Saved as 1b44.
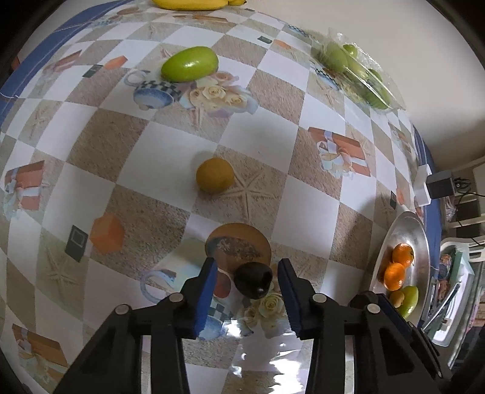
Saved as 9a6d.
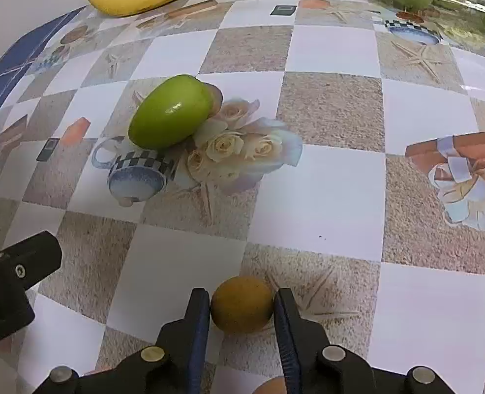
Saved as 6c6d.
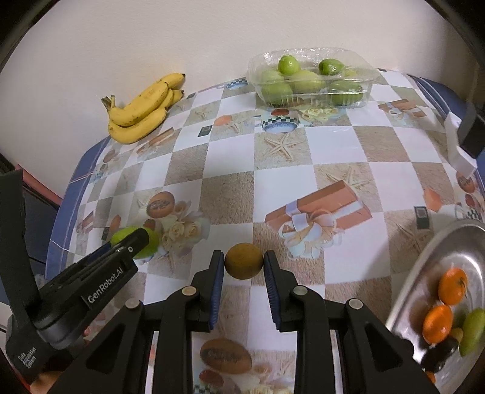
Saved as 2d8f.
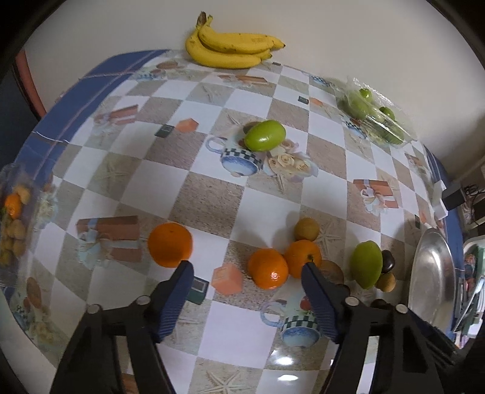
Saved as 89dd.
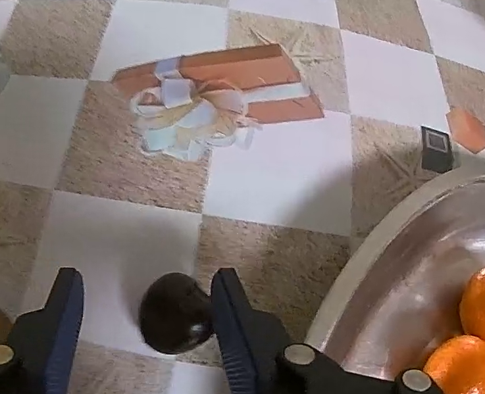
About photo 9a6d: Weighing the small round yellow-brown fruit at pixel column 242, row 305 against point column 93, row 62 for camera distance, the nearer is the small round yellow-brown fruit at pixel column 242, row 305.
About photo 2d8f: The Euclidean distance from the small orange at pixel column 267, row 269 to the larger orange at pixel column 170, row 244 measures 0.081 meters.
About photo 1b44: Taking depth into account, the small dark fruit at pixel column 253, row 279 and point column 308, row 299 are 0.050 meters apart.
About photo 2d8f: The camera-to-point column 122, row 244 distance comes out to 0.161 meters.
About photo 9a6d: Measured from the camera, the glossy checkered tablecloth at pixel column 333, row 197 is 0.149 meters away.
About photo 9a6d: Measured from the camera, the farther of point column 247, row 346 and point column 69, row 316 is point column 69, row 316.
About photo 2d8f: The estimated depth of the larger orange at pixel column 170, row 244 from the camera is 0.140 meters.
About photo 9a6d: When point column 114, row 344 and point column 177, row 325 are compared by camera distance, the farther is point column 114, row 344.
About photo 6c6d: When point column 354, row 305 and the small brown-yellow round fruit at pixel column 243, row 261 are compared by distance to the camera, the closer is point column 354, row 305.
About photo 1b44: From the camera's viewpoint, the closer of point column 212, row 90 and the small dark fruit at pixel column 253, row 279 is the small dark fruit at pixel column 253, row 279.
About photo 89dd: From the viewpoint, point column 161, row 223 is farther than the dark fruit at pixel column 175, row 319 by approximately 0.033 meters.
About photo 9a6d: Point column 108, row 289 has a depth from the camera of 0.152 meters.
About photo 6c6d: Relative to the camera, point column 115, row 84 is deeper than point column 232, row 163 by 0.087 meters.
